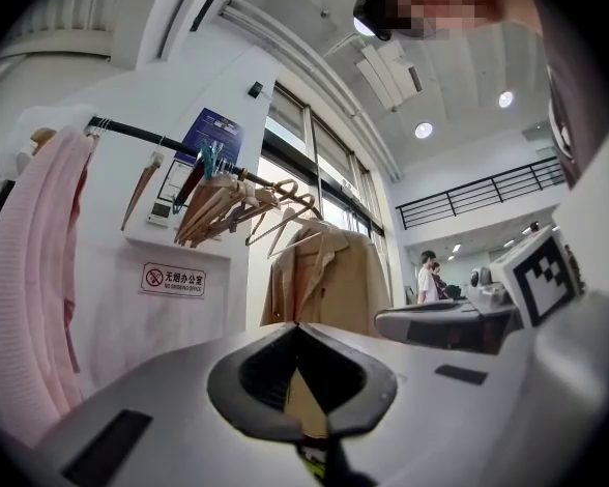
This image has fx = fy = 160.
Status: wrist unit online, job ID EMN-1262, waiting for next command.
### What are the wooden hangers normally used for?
They are used for hanging up clothes so they stay neat and uncreased.

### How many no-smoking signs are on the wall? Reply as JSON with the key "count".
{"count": 1}

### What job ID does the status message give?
The job ID is EMN-1262.

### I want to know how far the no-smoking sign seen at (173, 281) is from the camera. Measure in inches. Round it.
19 inches

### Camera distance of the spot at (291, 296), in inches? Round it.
20 inches

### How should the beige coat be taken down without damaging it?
Support its weight and lift it gently by the hook at the top, rather than tugging on the fabric.

